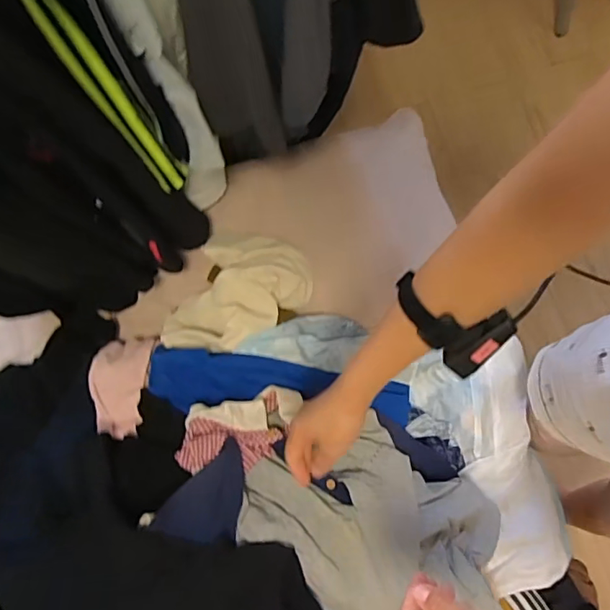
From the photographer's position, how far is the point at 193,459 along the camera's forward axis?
655mm

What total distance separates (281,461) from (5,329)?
1.642 feet

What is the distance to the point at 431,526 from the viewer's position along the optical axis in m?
0.64

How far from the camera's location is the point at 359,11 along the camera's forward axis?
62.5cm

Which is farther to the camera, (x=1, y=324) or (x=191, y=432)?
(x=1, y=324)

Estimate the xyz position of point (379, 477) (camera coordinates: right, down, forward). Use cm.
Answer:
(9.8, 22.5, 67.0)

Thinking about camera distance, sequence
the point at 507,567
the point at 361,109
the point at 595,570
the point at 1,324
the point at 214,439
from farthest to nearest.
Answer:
1. the point at 361,109
2. the point at 595,570
3. the point at 1,324
4. the point at 507,567
5. the point at 214,439

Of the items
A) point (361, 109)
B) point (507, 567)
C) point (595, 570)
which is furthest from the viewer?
point (361, 109)

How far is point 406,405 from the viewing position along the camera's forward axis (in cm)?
79.9

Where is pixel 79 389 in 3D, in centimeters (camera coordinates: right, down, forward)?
(-34.4, 13.0, 79.0)

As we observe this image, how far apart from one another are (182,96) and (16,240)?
0.25 meters

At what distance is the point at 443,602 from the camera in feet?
1.33

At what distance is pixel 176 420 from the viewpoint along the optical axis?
2.444 feet

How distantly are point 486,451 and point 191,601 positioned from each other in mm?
465

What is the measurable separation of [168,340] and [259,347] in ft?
0.48

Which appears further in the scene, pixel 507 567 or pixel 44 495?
pixel 507 567

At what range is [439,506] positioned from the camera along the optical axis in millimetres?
664

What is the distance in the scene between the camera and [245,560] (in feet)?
2.00

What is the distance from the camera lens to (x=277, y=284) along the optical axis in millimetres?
804

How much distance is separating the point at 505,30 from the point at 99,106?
1465 mm

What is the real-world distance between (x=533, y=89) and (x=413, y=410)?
3.917ft

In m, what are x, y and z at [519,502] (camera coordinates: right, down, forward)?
(0.324, 0.298, 0.774)

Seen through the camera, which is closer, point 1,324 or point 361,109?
point 1,324
